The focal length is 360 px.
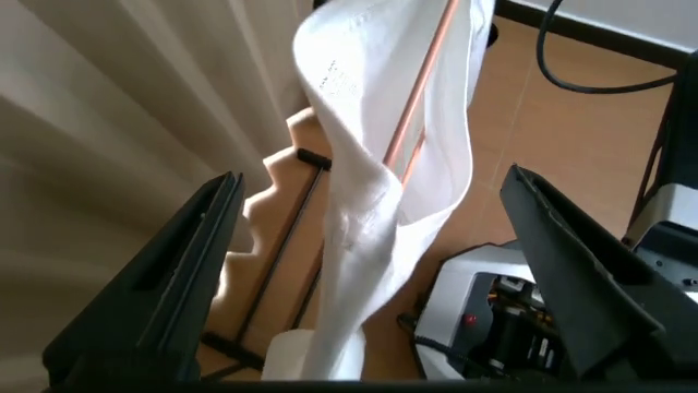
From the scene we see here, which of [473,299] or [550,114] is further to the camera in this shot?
[550,114]

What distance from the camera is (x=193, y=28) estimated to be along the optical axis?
0.758 meters

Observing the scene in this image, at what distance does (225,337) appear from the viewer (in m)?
1.250

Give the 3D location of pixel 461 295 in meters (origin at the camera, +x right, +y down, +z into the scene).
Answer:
(0.329, 0.280, 1.005)

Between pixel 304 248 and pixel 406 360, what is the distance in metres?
0.531

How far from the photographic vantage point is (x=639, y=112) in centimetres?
140.5

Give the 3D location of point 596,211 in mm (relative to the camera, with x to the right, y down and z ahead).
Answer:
(916, 54, 1288)

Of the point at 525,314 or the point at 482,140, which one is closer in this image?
the point at 525,314

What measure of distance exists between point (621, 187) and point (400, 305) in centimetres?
93.6

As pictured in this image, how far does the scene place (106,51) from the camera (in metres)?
0.598

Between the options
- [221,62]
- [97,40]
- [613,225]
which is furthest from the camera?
[613,225]

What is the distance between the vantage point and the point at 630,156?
1348mm

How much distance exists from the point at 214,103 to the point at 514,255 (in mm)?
921

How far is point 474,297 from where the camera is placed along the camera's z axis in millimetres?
1025

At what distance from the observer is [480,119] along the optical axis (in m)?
1.457

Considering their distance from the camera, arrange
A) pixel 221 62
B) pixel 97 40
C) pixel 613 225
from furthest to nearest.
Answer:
pixel 613 225
pixel 221 62
pixel 97 40

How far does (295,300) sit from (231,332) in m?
0.249

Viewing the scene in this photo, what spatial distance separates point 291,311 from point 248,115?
2.290 ft

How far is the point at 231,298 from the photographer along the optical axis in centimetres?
130.1

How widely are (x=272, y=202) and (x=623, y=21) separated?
5.200ft

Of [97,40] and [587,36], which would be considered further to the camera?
[587,36]

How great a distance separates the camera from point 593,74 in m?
1.478

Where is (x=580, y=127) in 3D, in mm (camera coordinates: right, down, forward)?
(939, -278, 1406)
